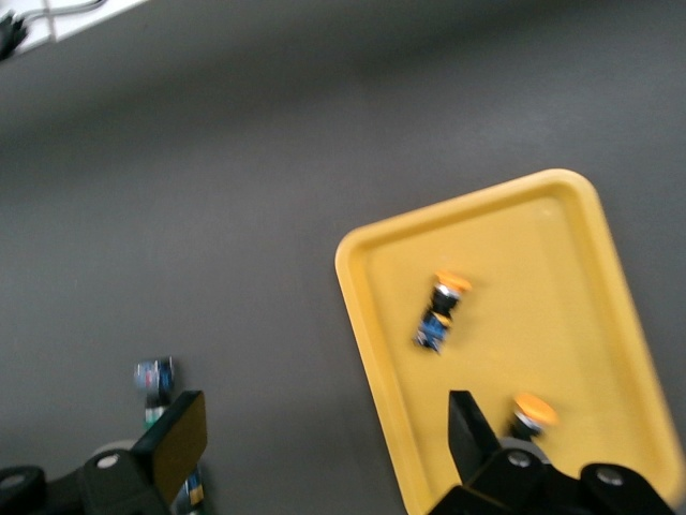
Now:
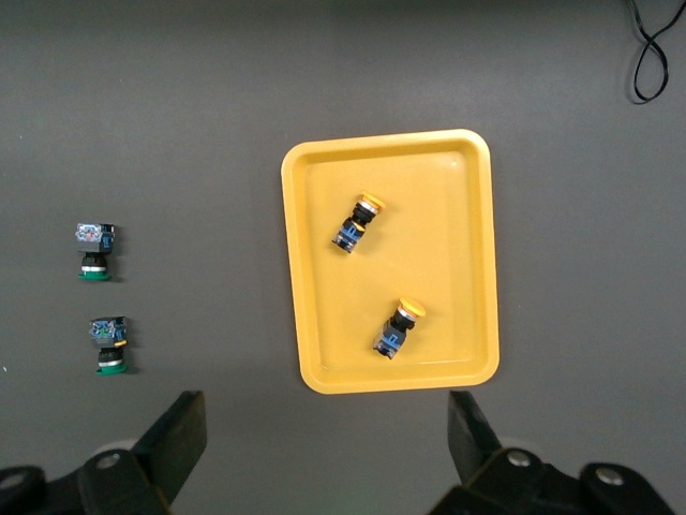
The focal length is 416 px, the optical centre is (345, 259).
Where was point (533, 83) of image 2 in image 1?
[630, 88]
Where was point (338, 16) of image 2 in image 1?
[366, 79]
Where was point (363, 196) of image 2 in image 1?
[439, 278]
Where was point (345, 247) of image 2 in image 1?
[430, 344]
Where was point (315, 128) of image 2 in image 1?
[366, 208]
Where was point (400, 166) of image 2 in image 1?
[477, 231]
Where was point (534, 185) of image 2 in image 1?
[667, 215]
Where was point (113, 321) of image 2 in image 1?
hidden
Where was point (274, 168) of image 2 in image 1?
[328, 265]
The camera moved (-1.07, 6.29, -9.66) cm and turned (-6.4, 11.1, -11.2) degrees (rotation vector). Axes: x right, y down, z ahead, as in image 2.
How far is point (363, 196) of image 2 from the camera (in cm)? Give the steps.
Same point in image 1: (439, 278)
Lens distortion: small
Corrected for the turn = (439, 278) rotated by (6.4, -11.1, 11.2) degrees = (356, 241)
Parallax in y = 241 - 196 = 45 px
Pixels from centre = 241 - 259 = -18 px
Depth = (focal length * move down - pixels from centre * move ahead) / parallax = (416 * 6.29 - (-18) * (-9.66)) / 45 = (2616.64 - 173.88) / 45 = 2442.76 / 45 = 54.3 cm
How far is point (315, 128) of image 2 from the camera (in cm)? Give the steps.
Same point in image 1: (366, 208)
Lens distortion: small
Corrected for the turn = (366, 208) rotated by (6.4, -11.1, 11.2) degrees = (300, 157)
Parallax in y = 157 - 128 = 29 px
Pixels from centre = 157 - 259 = -102 px
Depth = (focal length * move down - pixels from centre * move ahead) / parallax = (416 * 6.29 - (-102) * (-9.66)) / 29 = (2616.64 - 985.32) / 29 = 1631.32 / 29 = 56.3 cm
